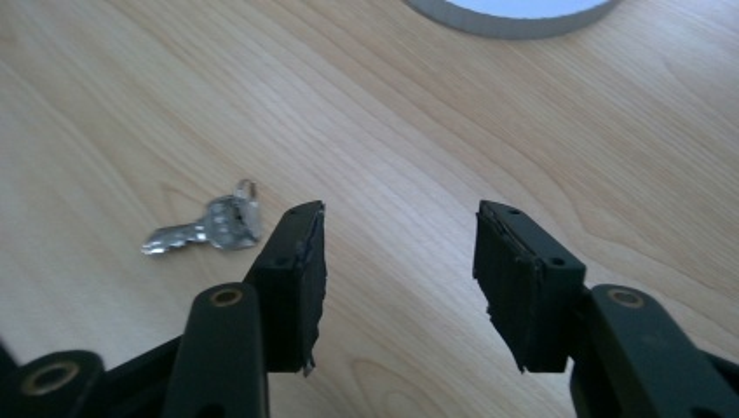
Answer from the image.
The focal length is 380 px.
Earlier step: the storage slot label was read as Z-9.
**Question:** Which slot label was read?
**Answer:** The slot label was Z-9.

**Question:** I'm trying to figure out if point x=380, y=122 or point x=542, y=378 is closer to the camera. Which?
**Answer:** point x=542, y=378

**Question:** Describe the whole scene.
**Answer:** A silvery key lies on a light wood-grain surface, to the left of the open black jaws of a gripper. Part of a round, pale object with a grey rim shows at the top edge.

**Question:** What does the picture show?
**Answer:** It shows a black gripper open over a light wooden surface, with a metal key on the left and part of a round, pale object at the top.

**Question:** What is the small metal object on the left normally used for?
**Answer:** It is normally used to open and close a lock.

